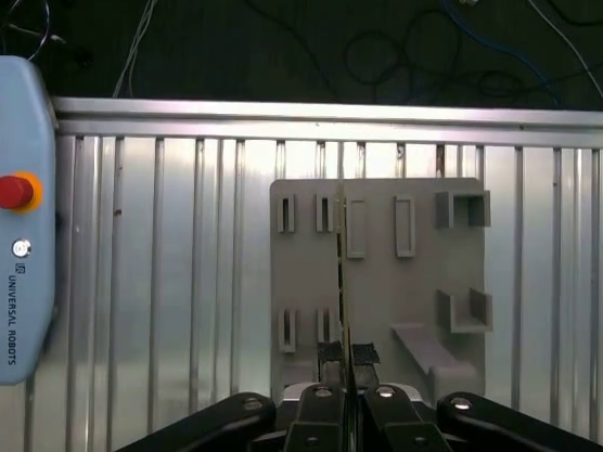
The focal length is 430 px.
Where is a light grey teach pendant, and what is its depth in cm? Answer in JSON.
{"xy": [16, 291], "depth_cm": 37.6}
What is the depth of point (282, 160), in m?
0.43
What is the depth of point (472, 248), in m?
0.42
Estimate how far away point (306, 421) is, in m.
0.10
